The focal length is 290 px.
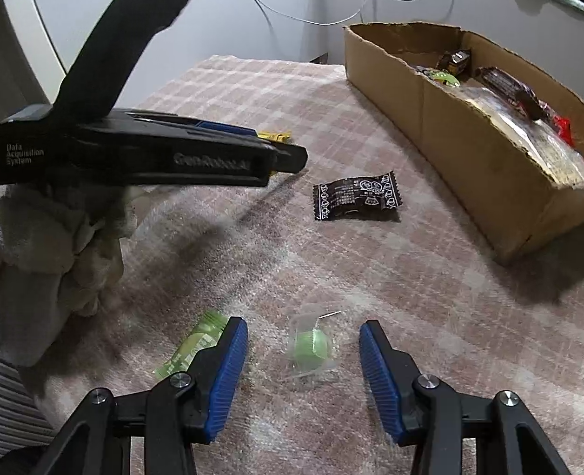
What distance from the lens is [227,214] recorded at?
180 mm

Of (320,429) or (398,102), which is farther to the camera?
(398,102)

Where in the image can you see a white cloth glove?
(43, 248)

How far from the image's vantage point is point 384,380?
0.079 m

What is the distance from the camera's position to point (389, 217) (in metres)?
0.161

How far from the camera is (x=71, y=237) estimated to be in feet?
0.362

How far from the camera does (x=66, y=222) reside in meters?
0.106

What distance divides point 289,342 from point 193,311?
0.054 m

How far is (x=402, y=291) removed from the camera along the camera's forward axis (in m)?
0.133

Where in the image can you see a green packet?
[192,348]

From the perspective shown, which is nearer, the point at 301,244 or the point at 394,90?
the point at 301,244

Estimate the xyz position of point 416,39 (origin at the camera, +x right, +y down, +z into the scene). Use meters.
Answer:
(0.139, -0.229, 0.247)

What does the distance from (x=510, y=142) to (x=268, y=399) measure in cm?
15.7

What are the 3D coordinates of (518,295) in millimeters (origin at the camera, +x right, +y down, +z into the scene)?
(123, 30, 117)

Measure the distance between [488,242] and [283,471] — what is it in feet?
0.521

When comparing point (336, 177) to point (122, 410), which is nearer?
point (122, 410)

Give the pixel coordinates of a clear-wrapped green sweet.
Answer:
[311, 348]

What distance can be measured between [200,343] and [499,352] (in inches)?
5.75

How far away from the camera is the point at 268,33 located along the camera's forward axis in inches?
19.75

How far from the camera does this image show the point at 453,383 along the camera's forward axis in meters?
0.100
